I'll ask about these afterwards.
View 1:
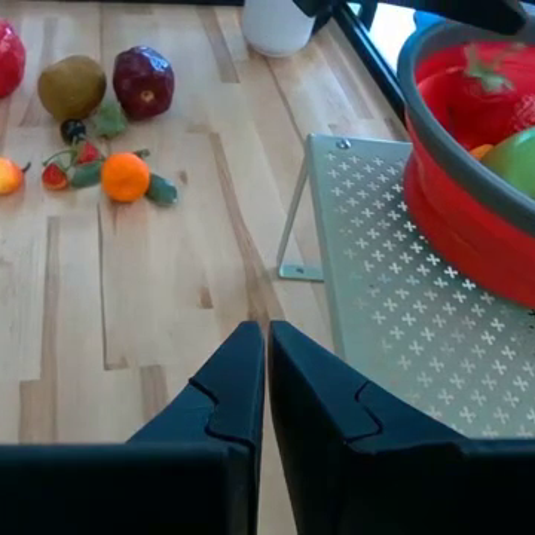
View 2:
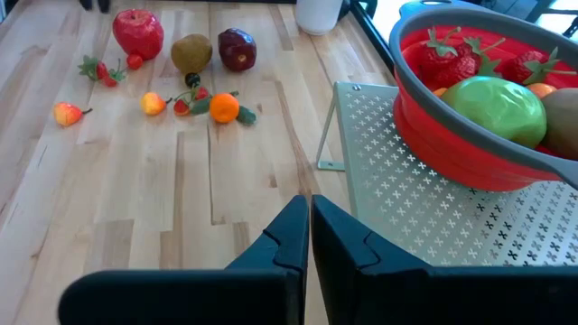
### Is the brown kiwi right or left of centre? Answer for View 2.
left

